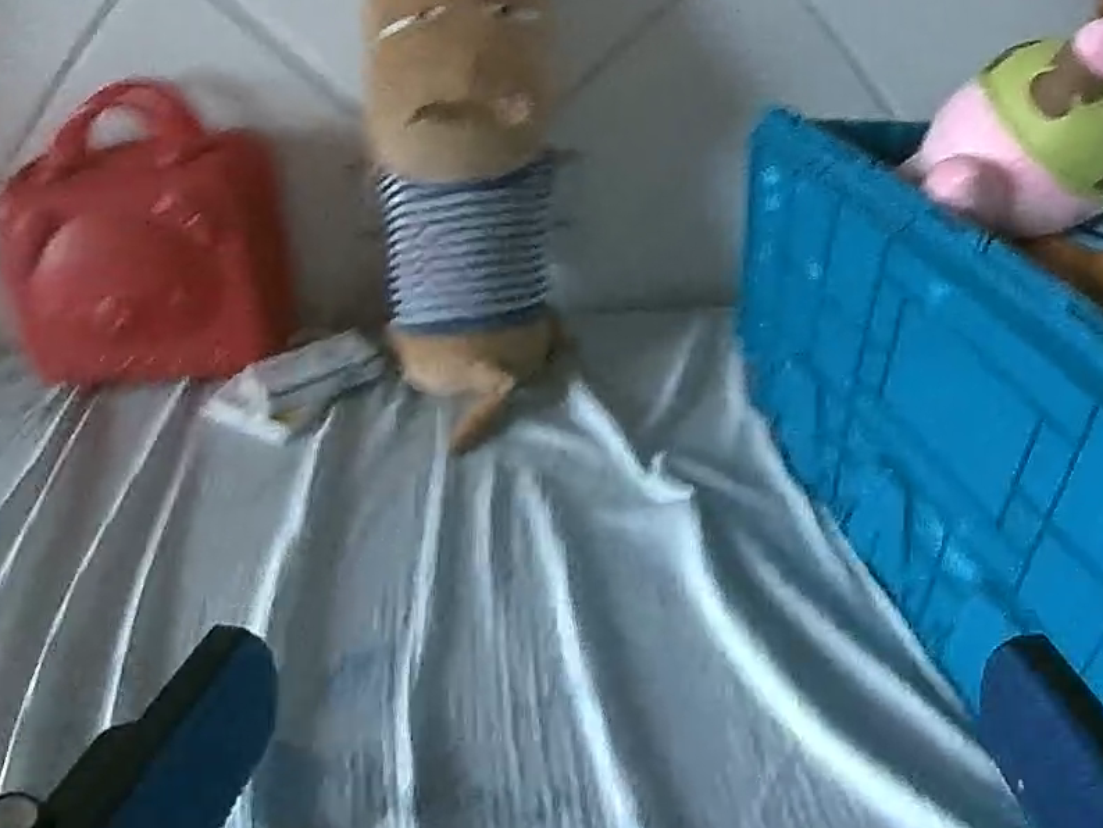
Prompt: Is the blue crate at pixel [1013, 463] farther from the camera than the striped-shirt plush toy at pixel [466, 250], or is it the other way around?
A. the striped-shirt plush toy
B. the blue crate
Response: A

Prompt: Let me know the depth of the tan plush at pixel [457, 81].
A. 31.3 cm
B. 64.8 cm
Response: B

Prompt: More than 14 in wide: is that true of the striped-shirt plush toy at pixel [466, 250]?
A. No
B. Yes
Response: A

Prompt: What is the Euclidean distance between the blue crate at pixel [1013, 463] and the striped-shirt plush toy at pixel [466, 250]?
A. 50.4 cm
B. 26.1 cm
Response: A

